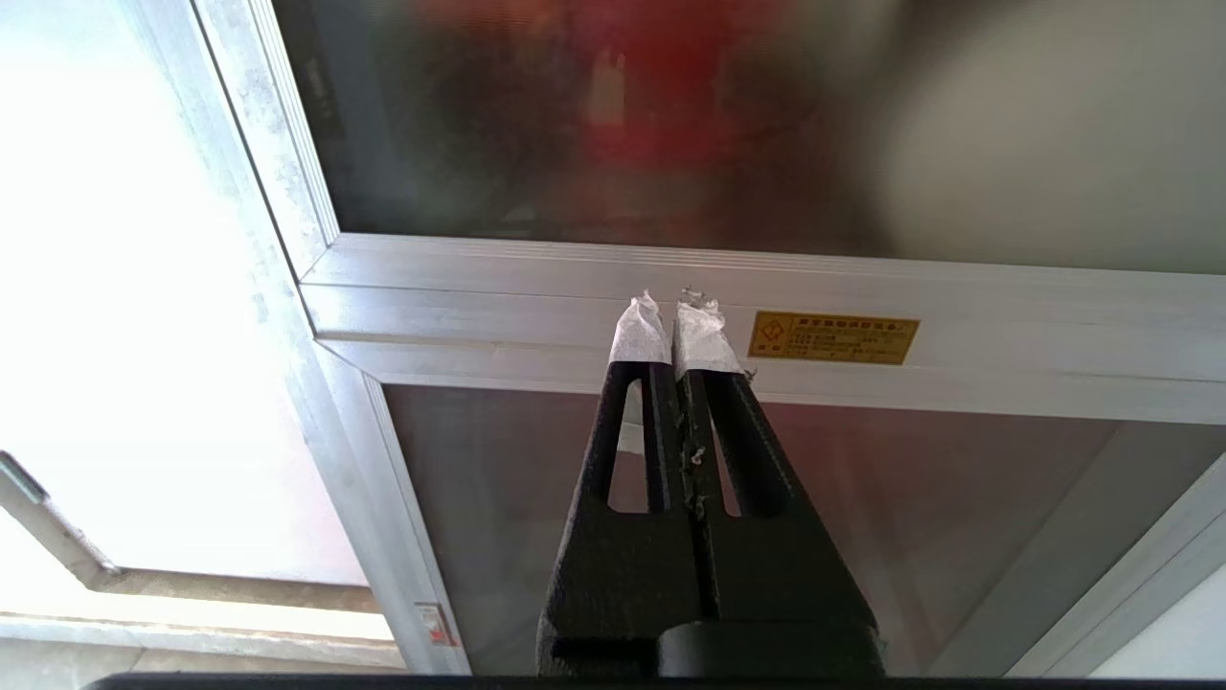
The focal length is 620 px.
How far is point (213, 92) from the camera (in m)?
0.28
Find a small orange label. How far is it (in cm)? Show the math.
Location: (830, 337)
Edges: (752, 333), (912, 342)
Span in pixels = sqrt((912 - 752)**2 + (342 - 333)**2) = 160 px
Real span ~ 9.1 cm
Depth = focal length * real span / span in pixels = 620 * 9.1 / 160 = 35.3 cm
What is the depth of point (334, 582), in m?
1.00
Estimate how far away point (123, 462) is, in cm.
83.4
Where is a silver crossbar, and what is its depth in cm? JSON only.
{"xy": [1005, 315], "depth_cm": 33.5}
